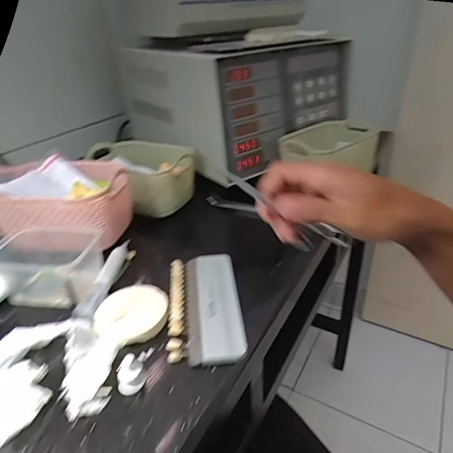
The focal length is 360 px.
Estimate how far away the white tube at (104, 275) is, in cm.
40.4
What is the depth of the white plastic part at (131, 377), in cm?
28.7
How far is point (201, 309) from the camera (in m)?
0.361
